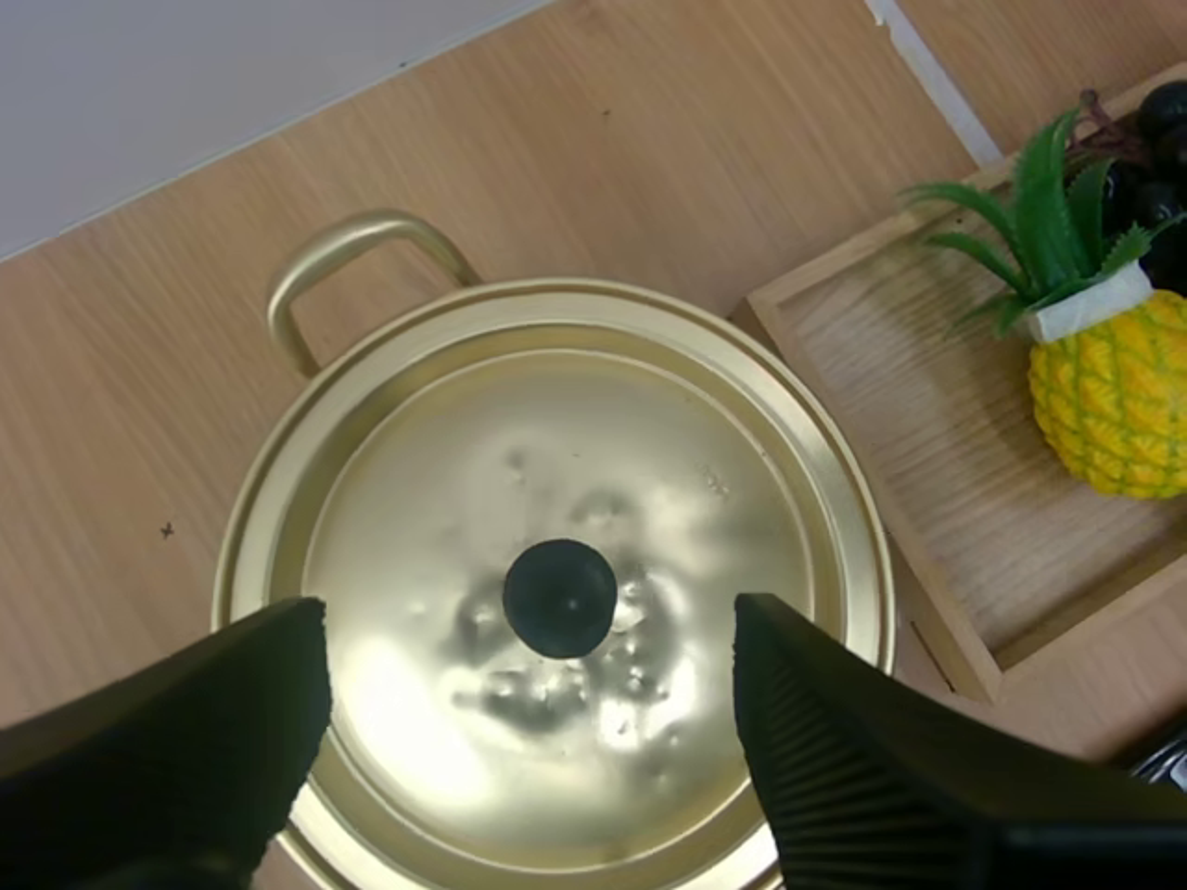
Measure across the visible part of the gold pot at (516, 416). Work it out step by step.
Actual span ≈ 17.1 cm
Edge pixels: (231, 524), (891, 649)
Span in the image = √((891 - 231)² + (649 - 524)²) = 672 px
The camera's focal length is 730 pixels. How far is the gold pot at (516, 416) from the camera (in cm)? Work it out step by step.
Depth = focal length · actual span / span in the image = 730 · 17.1 / 672 = 18.6 cm
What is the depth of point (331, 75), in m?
0.27
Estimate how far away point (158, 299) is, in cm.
26.3
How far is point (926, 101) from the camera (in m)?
0.29
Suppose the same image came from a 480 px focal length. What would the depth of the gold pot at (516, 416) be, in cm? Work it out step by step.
Depth = focal length · actual span / span in the image = 480 · 17.1 / 672 = 12.2 cm
